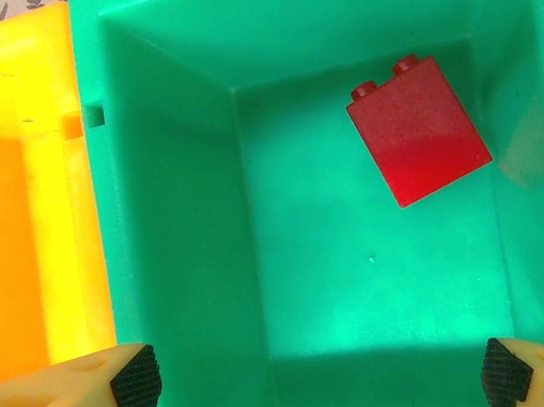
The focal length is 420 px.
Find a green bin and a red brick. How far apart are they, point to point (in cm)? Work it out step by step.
Green bin: at (164, 213), depth: about 11.8 cm
Red brick: at (419, 143), depth: about 13.1 cm
Gap across the image: about 7.9 cm
Depth gap = 13.1 - 11.8 = 1.3 cm
Distance = sqrt(gap across the image^2 + depth gap^2) = sqrt(7.9^2 + 1.3^2) = 8.0 cm
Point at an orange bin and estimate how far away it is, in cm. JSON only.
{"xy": [24, 213], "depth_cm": 20.4}
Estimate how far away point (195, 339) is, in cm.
12.4
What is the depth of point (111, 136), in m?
0.11
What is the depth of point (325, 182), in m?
0.17
